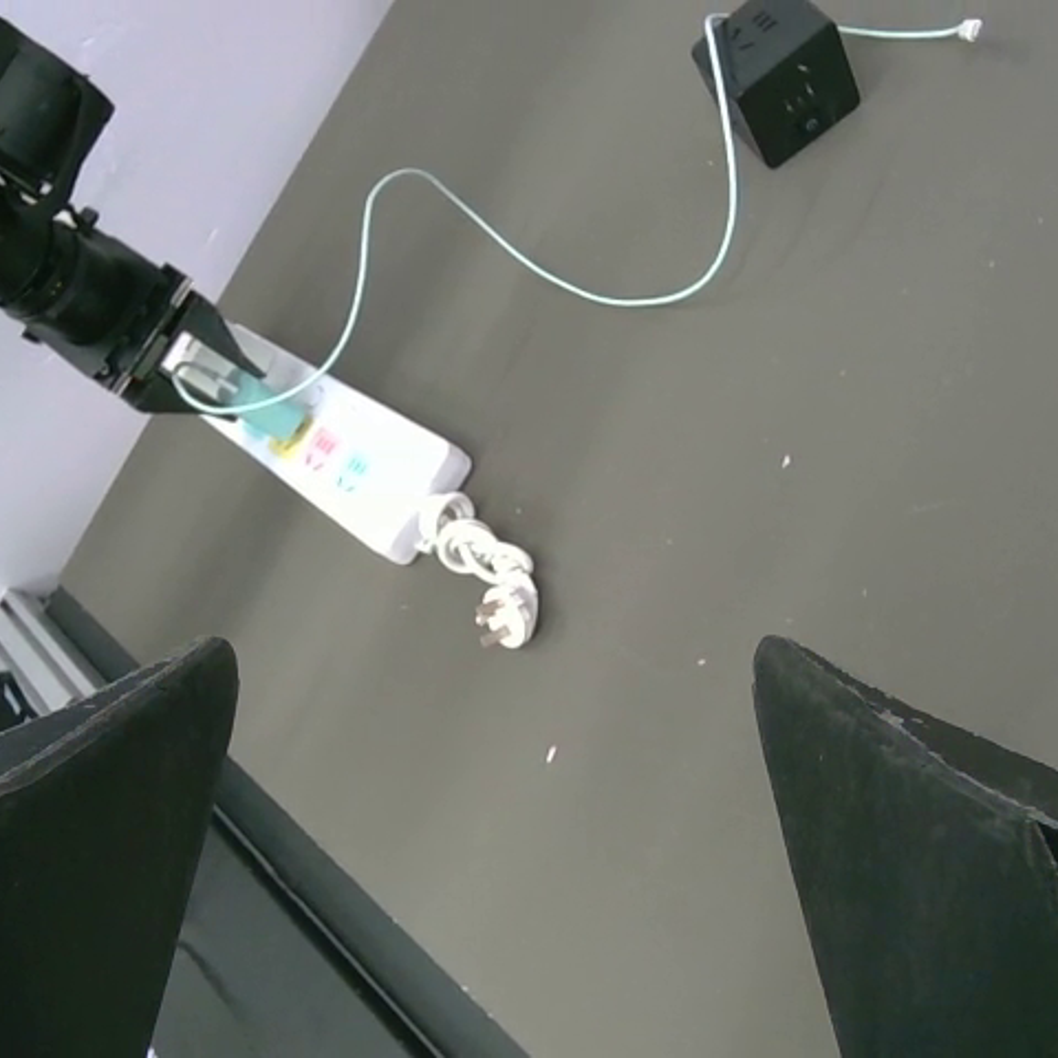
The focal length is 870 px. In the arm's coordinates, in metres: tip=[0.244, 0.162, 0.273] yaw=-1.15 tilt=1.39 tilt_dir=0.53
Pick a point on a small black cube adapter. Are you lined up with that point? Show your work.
Small black cube adapter: pixel (787, 71)
Where the gripper would land if lowered vertically: (847, 846)
Error right in the picture ~ 0.053 m (measured parallel to the ground, though from here the point appears left of the landing spot)
Error up in the picture ~ 0.370 m
Picture right, in the arm's axes = (cos(yaw), sin(yaw)) = (cos(-1.15), sin(-1.15)) = (0.408, -0.913)
Picture up, in the arm's axes = (-sin(yaw), cos(yaw)) = (0.913, 0.408)
Move = error right * picture right + error up * picture up = 0.053 * (0.408, -0.913) + 0.370 * (0.913, 0.408) = (0.359, 0.103) m
New position = tip + move = (0.244, 0.162) + (0.359, 0.103) = (0.603, 0.265) m
Distance to move = sqrt(0.359**2 + 0.103**2) = 0.373 m
Lined up (within 0.02 m)? 0.373 >= 0.02, so no
